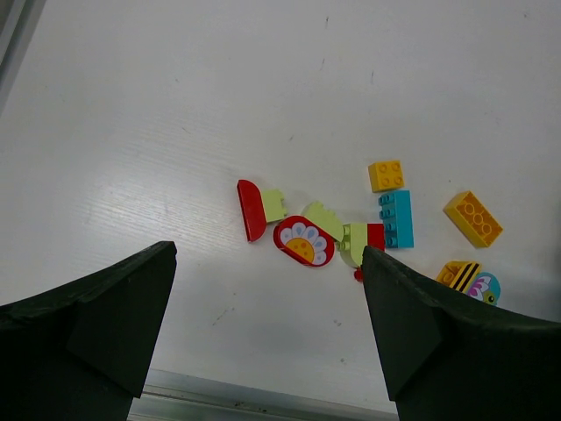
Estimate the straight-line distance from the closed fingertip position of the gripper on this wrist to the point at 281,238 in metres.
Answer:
0.195

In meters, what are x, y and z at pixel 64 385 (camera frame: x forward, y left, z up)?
(0.075, 0.048, -0.038)

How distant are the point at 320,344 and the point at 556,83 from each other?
479 millimetres

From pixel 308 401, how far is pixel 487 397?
0.344 meters

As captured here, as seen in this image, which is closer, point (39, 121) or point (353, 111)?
point (39, 121)

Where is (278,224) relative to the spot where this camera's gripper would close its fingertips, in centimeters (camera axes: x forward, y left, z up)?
(20.8, -0.4, 0.5)

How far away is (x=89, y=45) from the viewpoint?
1.181 ft

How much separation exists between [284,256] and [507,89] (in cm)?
37.8

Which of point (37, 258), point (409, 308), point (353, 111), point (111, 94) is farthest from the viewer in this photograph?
point (353, 111)

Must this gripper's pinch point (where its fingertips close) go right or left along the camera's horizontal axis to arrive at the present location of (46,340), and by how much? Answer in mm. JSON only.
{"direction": "left", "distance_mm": 42}

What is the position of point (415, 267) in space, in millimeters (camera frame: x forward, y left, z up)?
(403, -159, -63)

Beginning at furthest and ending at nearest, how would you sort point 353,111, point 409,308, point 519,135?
point 519,135
point 353,111
point 409,308

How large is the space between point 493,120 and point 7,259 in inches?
22.69

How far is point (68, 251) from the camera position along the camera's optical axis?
33.4cm

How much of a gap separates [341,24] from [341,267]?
0.294 m

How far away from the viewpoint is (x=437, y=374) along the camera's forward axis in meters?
0.077

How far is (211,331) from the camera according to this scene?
1.153ft

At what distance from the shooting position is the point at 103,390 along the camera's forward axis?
3.63 inches

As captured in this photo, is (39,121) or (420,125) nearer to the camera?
(39,121)

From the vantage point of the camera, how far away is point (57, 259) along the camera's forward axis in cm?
33.2

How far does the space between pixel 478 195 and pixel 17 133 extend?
20.47 inches

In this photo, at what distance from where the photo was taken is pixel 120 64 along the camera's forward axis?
36.4 centimetres

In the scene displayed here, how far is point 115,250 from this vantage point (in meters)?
0.342

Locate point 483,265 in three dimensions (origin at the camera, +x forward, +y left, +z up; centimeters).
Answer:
(42.0, -25.0, -6.4)

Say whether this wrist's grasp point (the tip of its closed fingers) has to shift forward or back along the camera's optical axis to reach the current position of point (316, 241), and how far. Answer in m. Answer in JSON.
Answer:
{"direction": "forward", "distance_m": 0.201}

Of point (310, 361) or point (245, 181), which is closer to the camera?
point (245, 181)

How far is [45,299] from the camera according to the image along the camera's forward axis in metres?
0.084
